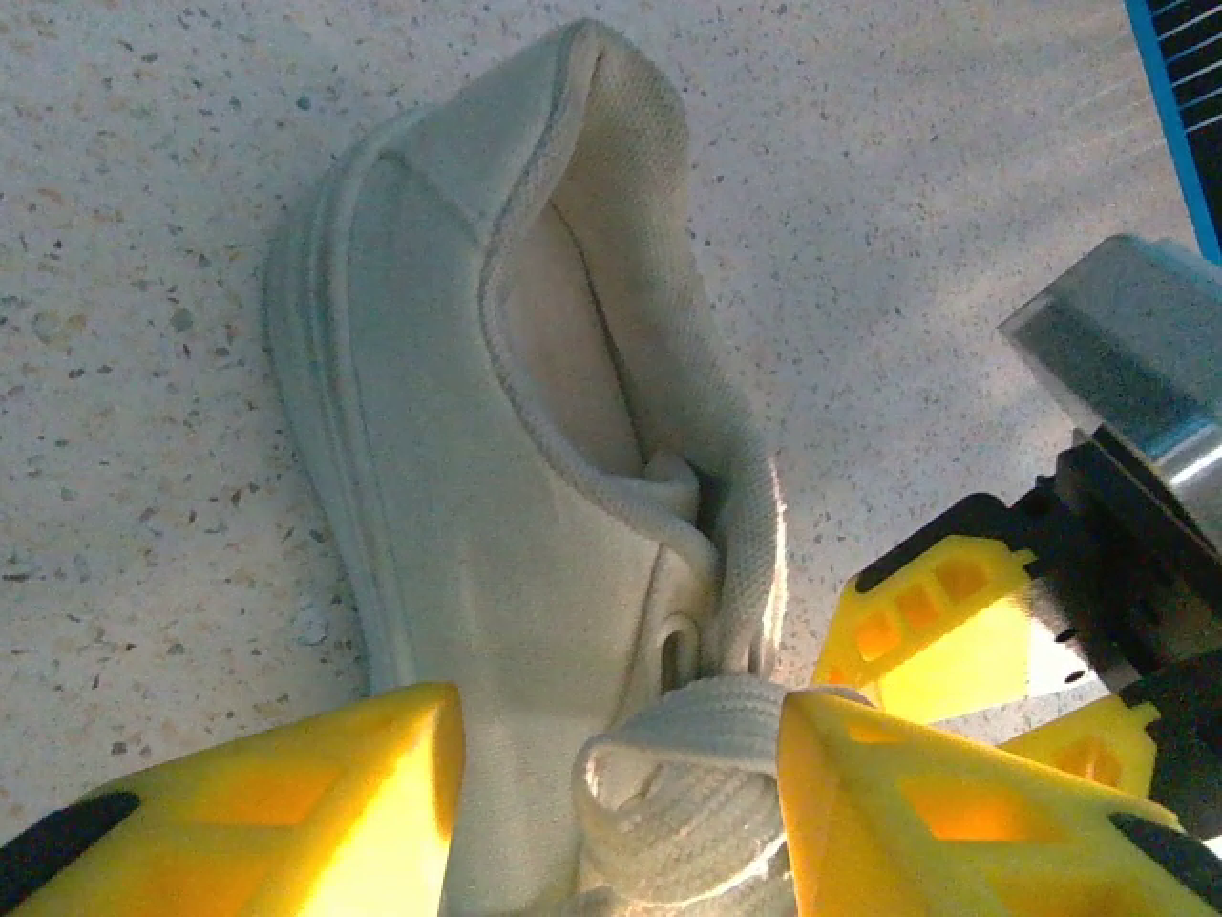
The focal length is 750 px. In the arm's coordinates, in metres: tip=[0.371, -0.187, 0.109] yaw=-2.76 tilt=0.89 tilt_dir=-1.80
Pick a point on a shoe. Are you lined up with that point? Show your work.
Shoe: at (531, 447)
Spot straight below the gripper: (490, 704)
Error right in the picture: about -0.004 m
Error up in the picture: about 0.039 m
Picture right, in the arm's axes = (cos(yaw), sin(yaw)) = (cos(-2.76), sin(-2.76)) = (-0.928, -0.372)
Picture up, in the arm's axes = (-sin(yaw), cos(yaw)) = (0.372, -0.928)
Move = error right * picture right + error up * picture up = -0.004 * (-0.928, -0.372) + 0.039 * (0.372, -0.928) = (0.018, -0.035) m
Goal = tip + move = (0.371, -0.187) + (0.018, -0.035) = (0.389, -0.222) m
Length of the move = sqrt(0.018^2 + (-0.035)^2) = 0.039 m
Lined up (within 0.02 m)? 0.039 >= 0.02, so no
